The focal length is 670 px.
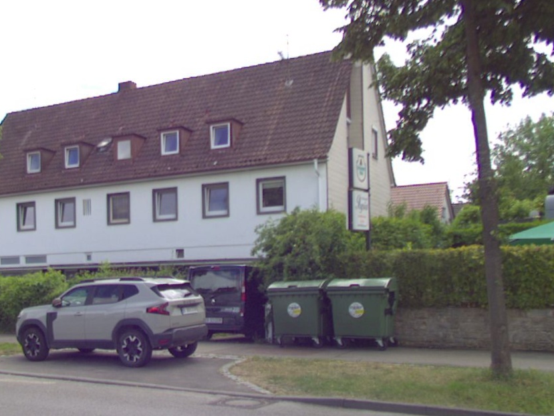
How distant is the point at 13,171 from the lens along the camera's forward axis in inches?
1343

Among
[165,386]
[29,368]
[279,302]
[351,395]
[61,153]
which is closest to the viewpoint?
[351,395]

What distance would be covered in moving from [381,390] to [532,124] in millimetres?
57003

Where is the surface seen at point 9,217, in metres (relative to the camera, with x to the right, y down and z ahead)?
(-13.67, 0.32, 32.60)

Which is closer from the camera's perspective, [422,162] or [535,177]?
[422,162]

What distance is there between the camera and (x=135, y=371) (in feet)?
37.6

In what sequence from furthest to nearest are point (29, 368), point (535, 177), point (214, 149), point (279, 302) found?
point (535, 177) > point (214, 149) > point (279, 302) > point (29, 368)

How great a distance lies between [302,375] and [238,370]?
1.45 meters

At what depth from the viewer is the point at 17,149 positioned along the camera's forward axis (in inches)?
1403

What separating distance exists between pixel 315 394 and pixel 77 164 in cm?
2621

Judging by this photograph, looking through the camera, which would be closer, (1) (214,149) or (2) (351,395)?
(2) (351,395)

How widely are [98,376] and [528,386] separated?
21.2ft

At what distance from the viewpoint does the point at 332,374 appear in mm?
10963

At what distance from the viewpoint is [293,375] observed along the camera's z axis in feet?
36.3

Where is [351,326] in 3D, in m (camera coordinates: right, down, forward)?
(1.49, 2.38, 14.21)

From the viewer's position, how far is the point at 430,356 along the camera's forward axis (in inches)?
517

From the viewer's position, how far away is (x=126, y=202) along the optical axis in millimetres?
30106

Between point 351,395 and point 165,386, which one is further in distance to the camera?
point 165,386

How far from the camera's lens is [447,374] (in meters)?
10.5

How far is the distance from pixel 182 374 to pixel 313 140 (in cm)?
1777

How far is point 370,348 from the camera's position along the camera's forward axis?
47.6 feet

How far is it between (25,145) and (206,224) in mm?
13571

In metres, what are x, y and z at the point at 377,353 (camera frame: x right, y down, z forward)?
(1.97, 2.84, 13.86)
